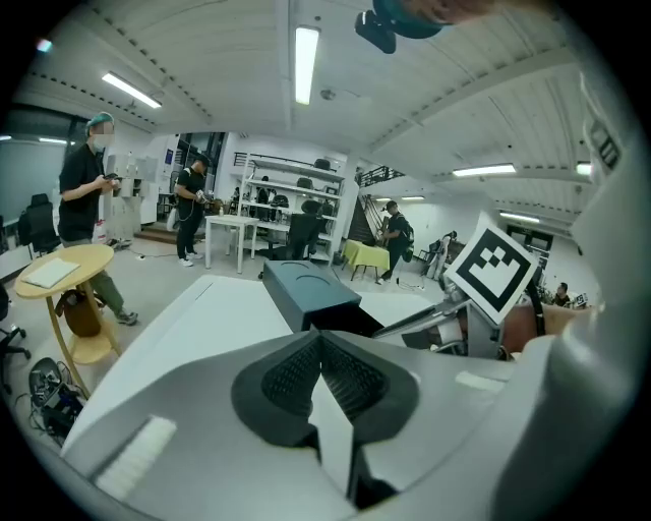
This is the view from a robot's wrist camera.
camera to the surface at (381, 162) distance pls
(Unit: feet)

10.6ft

Estimate, in the real 3D scene, the distance from the surface at (405, 191) to the surface at (426, 173). (Unit: feet)

6.0ft

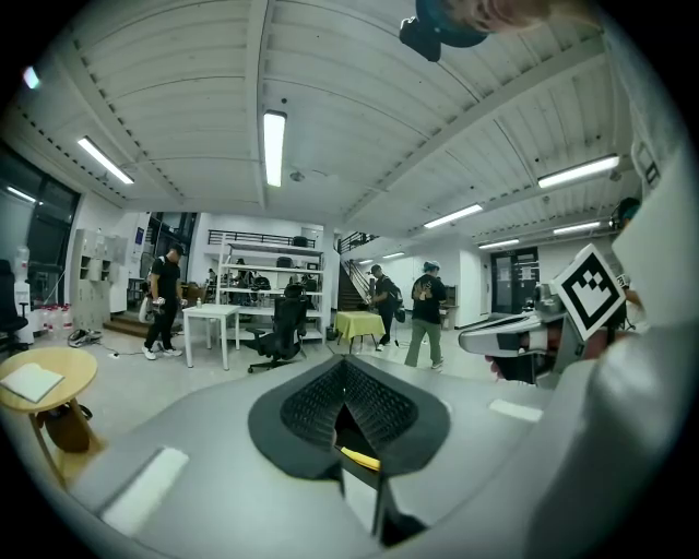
camera to the surface at (393, 298) distance pls
(Unit: feet)

10.1ft

Estimate, in the real 3D scene, the distance from the surface at (393, 298) to the surface at (241, 188). (Unit: feet)

11.8ft

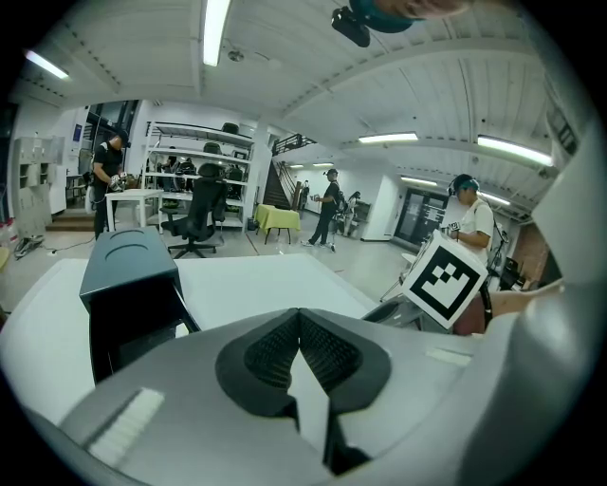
camera to the surface at (372, 136) distance pls
(Unit: feet)

7.4ft

Estimate, in the real 3D scene, the distance from the surface at (314, 181) to the surface at (295, 121). (Unit: feet)

9.1ft

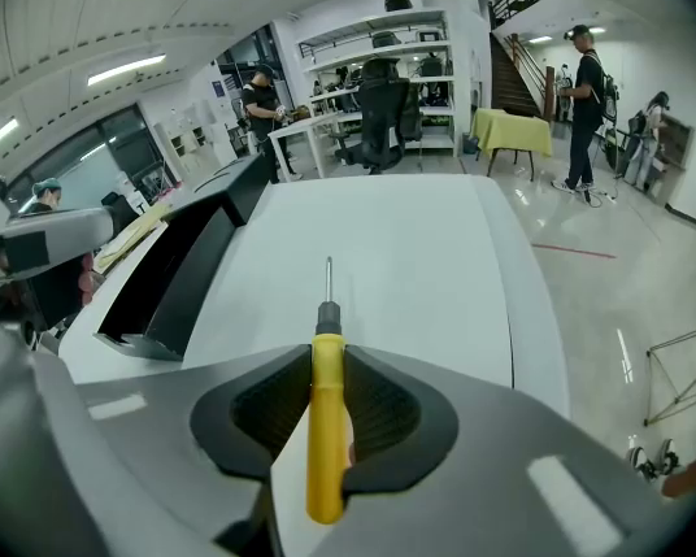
camera to the surface at (412, 273) distance pls
(Unit: feet)

0.6ft

Estimate, in the real 3D scene, the distance from the surface at (412, 273) to the surface at (439, 195). (Unit: feet)

0.5ft

